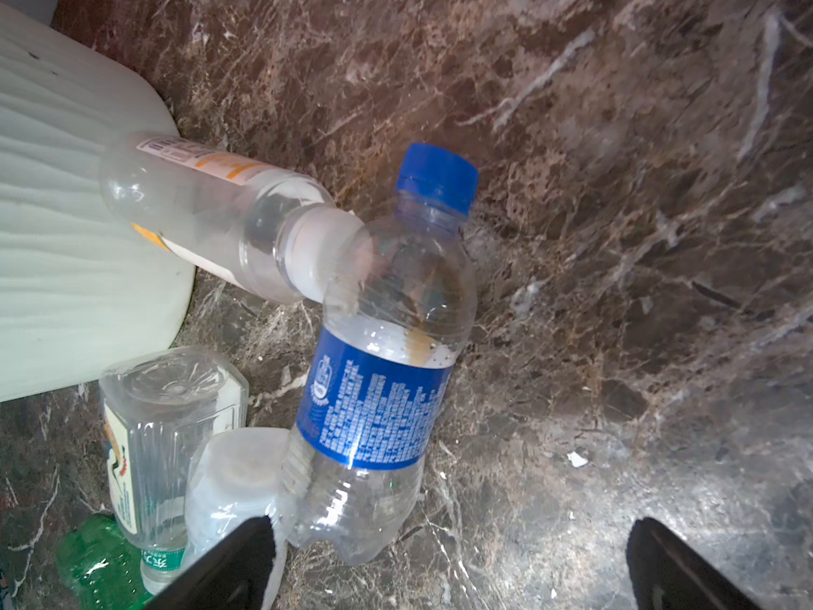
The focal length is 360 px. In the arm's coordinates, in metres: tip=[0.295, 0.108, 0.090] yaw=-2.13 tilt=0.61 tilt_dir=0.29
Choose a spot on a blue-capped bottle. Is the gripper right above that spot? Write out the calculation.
Blue-capped bottle: pixel (401, 296)
Where the gripper would land: (523, 437)
Gap right in the picture ≈ -0.033 m
Gap up in the picture ≈ 0.058 m
Picture right, in the arm's axes = (cos(yaw), sin(yaw)) = (cos(-2.13), sin(-2.13)) = (-0.531, -0.848)
Picture up, in the arm's axes = (-sin(yaw), cos(yaw)) = (0.848, -0.531)
Move = gap right × picture right + gap up × picture up = -0.033 × (-0.531, -0.848) + 0.058 × (0.848, -0.531) = (0.067, -0.003) m
Target = tip + move = (0.295, 0.108) + (0.067, -0.003) = (0.362, 0.105) m
Length of the move = √(0.067² + (-0.003)²) = 0.067 m
Lined up (within 0.02 m)? 0.067 ≥ 0.02, so no
